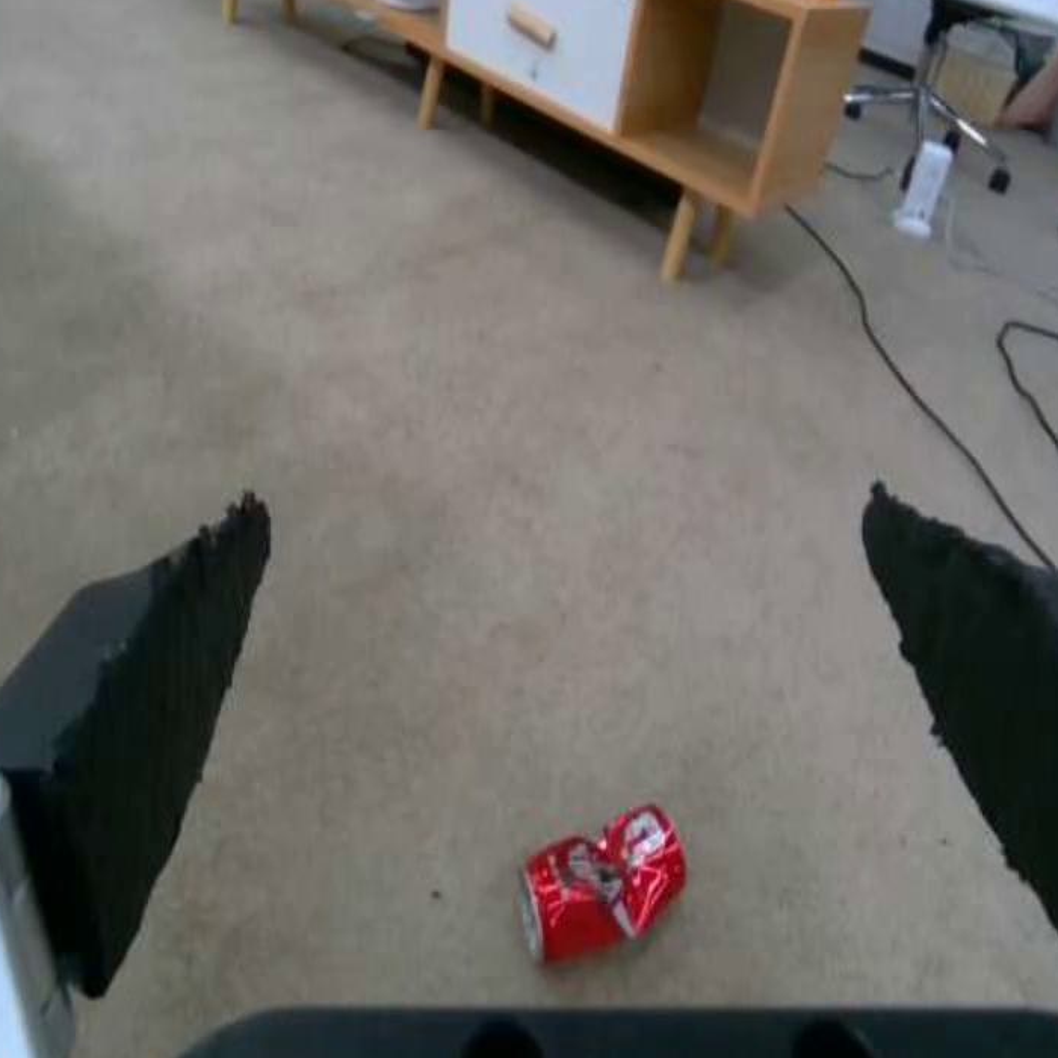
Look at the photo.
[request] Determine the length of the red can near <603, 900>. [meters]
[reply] It comes to about 0.127 m.
